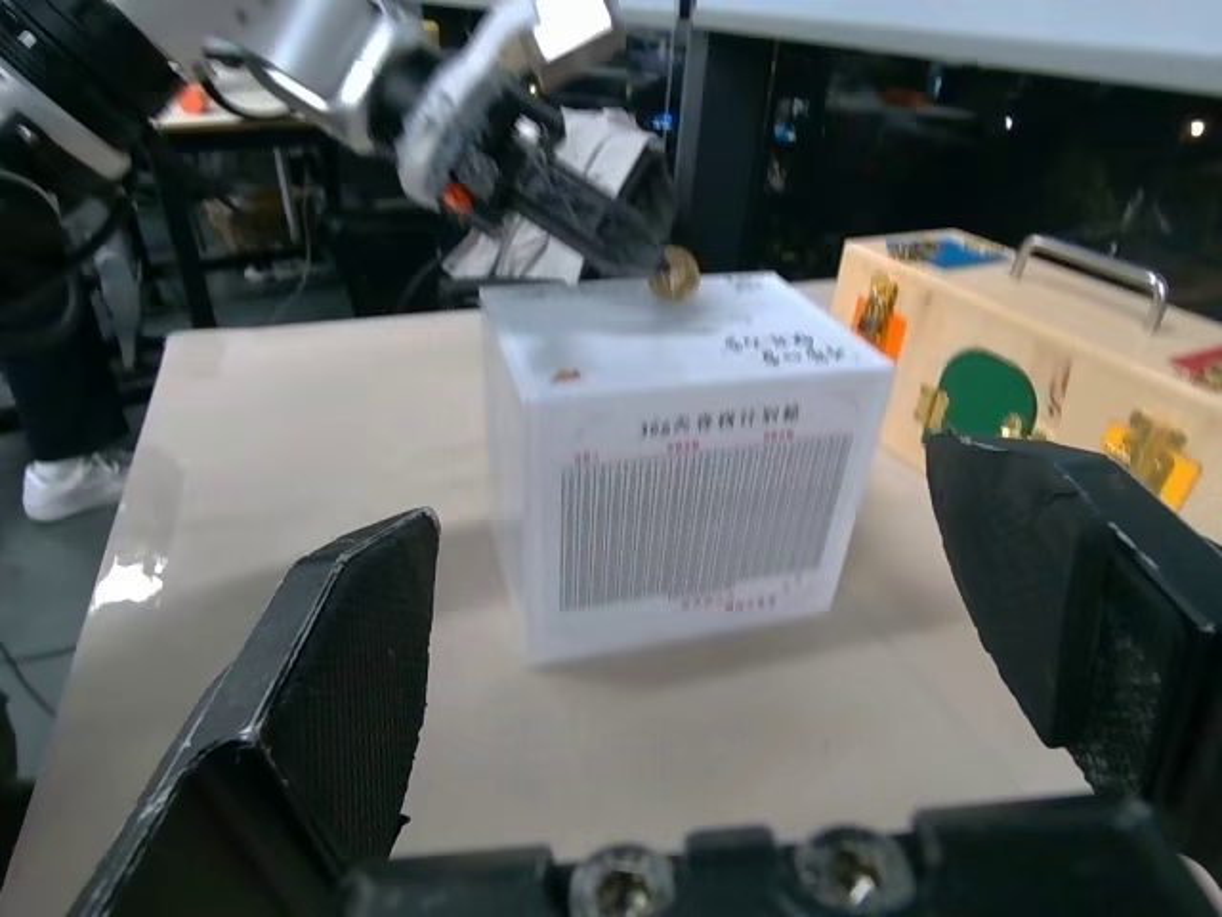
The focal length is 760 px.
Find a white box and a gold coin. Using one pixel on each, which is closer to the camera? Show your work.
White box: at (680, 449), depth ≈ 30.5 cm
Gold coin: at (676, 281), depth ≈ 35.6 cm
Compare the depths: 30.5 < 35.6
Closer to the camera: white box
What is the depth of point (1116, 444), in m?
0.38
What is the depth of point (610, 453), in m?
0.30
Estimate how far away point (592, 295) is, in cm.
37.2
